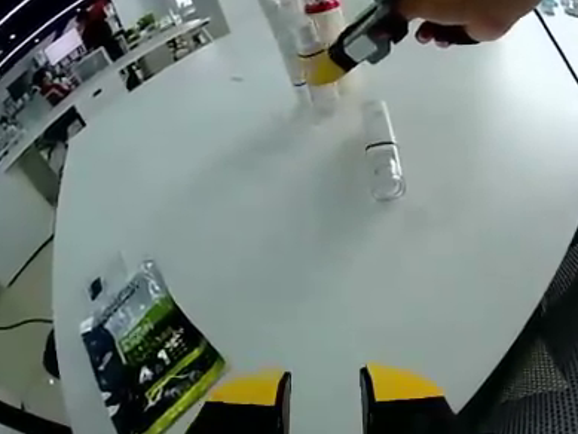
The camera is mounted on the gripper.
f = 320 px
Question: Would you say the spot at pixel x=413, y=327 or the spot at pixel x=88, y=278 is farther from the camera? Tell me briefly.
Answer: I think the spot at pixel x=88, y=278.

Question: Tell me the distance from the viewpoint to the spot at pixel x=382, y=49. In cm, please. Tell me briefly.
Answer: Depth: 26.4 centimetres.

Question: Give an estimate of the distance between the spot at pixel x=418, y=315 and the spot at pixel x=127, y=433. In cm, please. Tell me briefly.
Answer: Around 23.3 centimetres, point to point.

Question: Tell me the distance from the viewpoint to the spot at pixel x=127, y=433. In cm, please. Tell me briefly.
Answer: I'd say 17.5 centimetres.

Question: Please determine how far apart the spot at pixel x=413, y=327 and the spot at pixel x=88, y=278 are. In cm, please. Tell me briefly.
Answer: It's about 35.0 centimetres.

